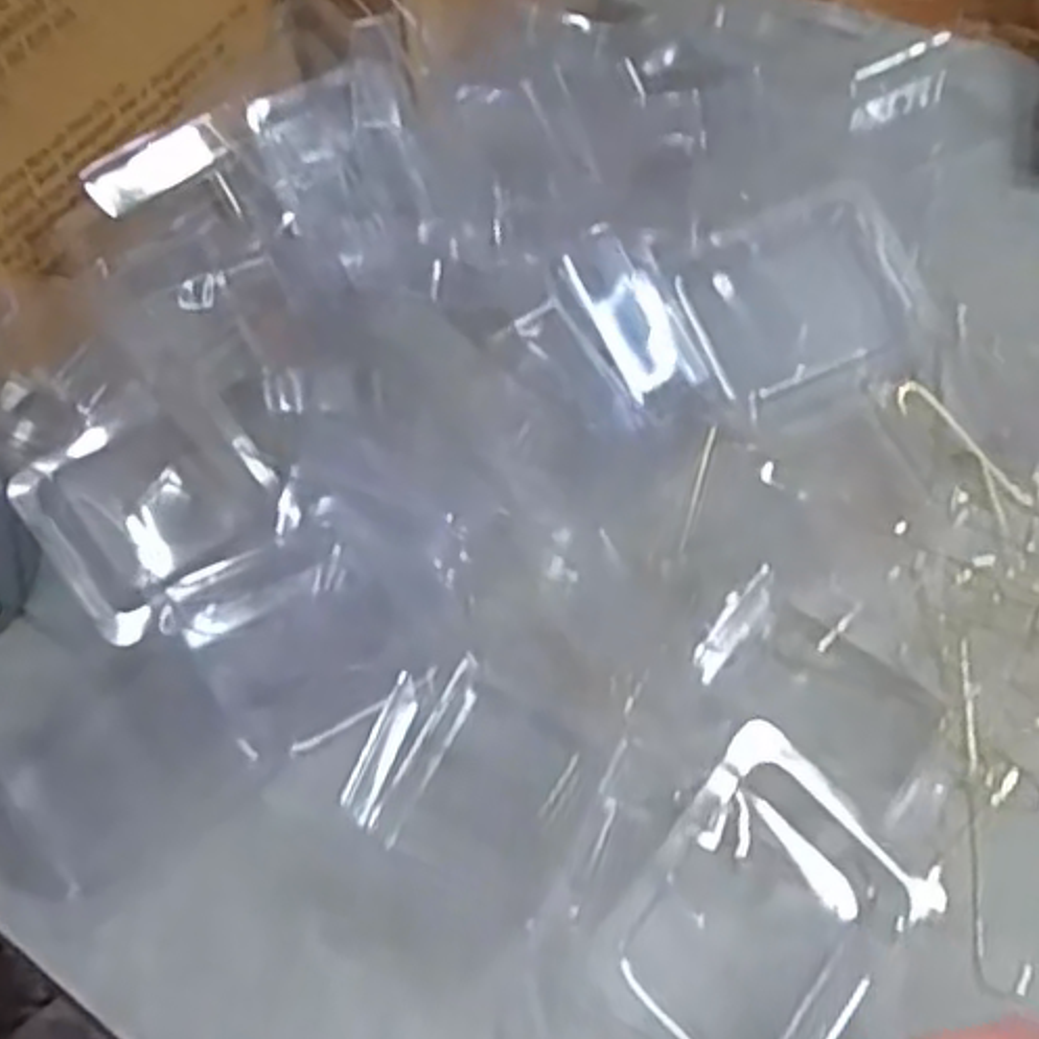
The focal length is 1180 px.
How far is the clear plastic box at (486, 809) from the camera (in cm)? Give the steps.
Opposite edges: (368, 724), (569, 861)
Actual size ≈ 7.8 cm
Size in the image = √((569 - 368)² + (861 - 724)²) = 243 px
Depth = focal length · actual size / size in the image = 1180 · 7.8 / 243 = 37.9 cm
